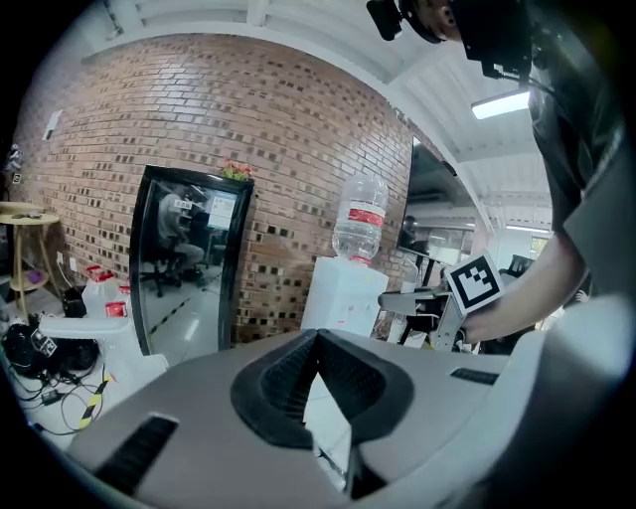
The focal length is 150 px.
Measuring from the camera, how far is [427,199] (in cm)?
83.8

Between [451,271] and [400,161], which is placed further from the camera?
[400,161]

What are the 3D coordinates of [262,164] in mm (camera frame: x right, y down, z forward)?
(-347, -527, 796)

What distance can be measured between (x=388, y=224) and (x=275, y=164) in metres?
1.01

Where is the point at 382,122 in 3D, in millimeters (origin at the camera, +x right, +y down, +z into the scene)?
(573, -1211, 1088)

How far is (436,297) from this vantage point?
0.18 m

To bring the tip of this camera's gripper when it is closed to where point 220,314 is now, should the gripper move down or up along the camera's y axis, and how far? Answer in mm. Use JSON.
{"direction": "down", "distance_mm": 162}

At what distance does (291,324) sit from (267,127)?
1.35 meters

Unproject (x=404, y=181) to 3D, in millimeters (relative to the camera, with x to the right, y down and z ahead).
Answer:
(822, -692, 1278)

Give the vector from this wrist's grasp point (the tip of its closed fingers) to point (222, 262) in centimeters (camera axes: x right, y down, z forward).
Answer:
(-32.1, -1.9, 31.6)

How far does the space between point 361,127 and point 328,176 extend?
58.3 cm

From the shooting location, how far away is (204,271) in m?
0.41

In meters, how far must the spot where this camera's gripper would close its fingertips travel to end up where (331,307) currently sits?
0.56

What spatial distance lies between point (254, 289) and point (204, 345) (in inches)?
19.03

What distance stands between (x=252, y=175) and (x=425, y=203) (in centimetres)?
108.9

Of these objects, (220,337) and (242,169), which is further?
(242,169)

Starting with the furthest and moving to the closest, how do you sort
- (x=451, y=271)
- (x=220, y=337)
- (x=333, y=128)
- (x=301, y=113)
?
(x=333, y=128), (x=301, y=113), (x=220, y=337), (x=451, y=271)

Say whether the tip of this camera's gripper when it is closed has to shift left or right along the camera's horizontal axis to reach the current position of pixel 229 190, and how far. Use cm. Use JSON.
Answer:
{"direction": "left", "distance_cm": 29.1}

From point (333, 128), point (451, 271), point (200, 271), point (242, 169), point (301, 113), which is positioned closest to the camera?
point (451, 271)

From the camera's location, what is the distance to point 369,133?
3.446ft

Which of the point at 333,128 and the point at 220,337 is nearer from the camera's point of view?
the point at 220,337

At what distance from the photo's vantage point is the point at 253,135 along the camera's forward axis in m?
0.74

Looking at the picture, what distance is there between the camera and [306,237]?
3.200 ft

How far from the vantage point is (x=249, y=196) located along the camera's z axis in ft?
1.41

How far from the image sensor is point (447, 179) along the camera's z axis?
92.2 centimetres

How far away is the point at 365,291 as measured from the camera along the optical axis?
0.69m

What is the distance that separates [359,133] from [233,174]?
39.90 inches
